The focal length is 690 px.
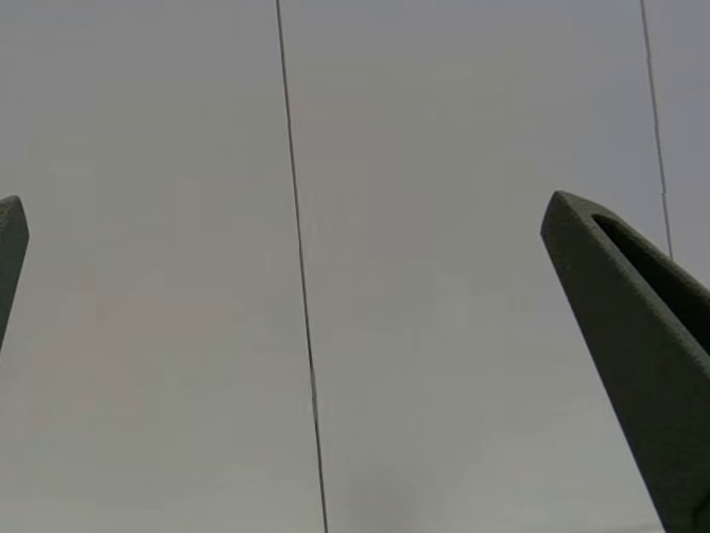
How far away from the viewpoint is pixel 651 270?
0.355 ft

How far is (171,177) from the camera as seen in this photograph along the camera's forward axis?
61.7 centimetres

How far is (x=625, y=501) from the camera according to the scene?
772mm

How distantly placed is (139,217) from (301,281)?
16.6 cm

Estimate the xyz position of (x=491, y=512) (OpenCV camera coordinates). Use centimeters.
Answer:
(13.5, 24.9, 73.3)

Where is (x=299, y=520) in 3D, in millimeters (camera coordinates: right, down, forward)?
(-56, 250, 680)

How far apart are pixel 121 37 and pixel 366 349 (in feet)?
1.235

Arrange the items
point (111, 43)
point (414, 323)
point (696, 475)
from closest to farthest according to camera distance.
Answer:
point (696, 475) < point (111, 43) < point (414, 323)

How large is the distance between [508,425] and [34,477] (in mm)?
468

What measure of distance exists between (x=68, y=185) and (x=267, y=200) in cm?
18.6

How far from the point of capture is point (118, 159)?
0.602m

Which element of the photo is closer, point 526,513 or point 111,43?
point 111,43

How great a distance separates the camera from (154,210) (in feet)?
2.018

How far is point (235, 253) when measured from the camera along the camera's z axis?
64.0 centimetres

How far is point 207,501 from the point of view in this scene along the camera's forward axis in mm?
652

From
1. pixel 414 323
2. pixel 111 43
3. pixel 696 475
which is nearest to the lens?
pixel 696 475

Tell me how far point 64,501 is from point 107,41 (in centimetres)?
43.0

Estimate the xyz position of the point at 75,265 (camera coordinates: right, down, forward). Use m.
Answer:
(-0.257, 0.000, 0.599)

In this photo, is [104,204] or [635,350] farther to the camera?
[104,204]

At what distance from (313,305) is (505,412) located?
0.228 metres

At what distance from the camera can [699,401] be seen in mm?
89

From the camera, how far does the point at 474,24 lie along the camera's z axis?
692 mm

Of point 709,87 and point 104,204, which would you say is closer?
point 104,204
